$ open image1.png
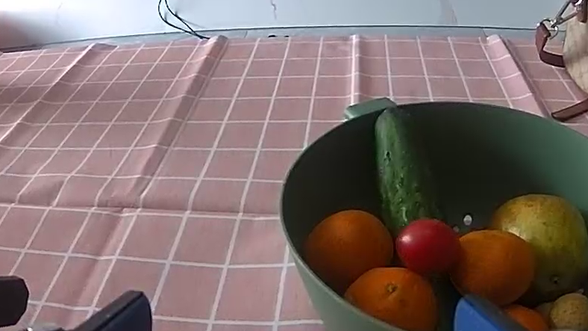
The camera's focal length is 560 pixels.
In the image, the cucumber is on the right.
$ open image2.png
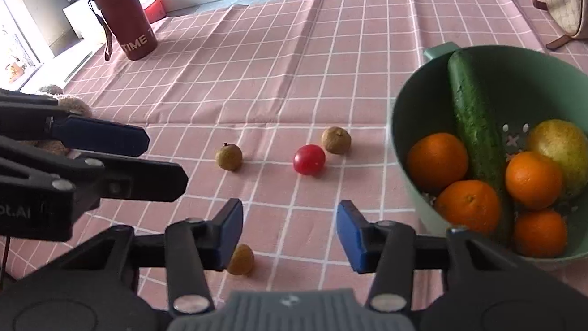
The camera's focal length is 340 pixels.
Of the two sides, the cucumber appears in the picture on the right.
